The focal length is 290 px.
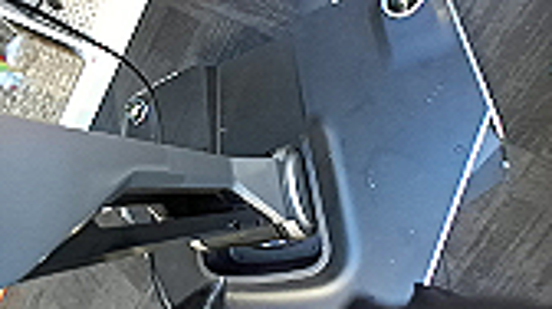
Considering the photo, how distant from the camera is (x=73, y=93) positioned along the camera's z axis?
81.4cm

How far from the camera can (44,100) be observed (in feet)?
2.37

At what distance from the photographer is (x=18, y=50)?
73.7 centimetres

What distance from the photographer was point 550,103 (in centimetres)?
50.9

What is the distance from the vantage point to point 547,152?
0.51 m

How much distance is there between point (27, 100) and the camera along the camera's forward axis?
68.5cm

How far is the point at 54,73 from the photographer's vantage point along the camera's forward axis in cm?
80.2
